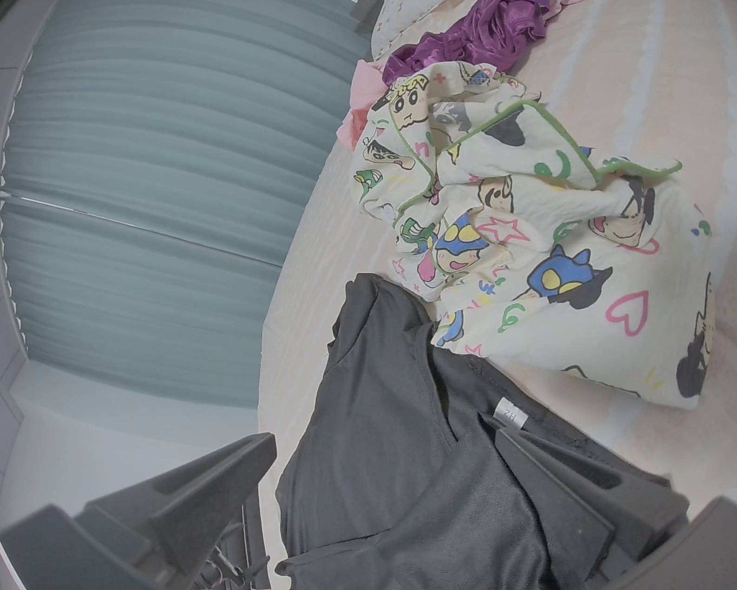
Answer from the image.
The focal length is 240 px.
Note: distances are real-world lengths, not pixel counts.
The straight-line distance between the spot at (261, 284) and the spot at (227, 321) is 42.6 cm.
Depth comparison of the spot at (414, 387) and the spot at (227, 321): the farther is the spot at (227, 321).
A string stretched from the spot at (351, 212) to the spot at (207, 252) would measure 136.0 cm.
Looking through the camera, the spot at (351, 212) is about 48.5 cm away.
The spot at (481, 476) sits 11.8 cm from the camera.
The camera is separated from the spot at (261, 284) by 162.2 cm.
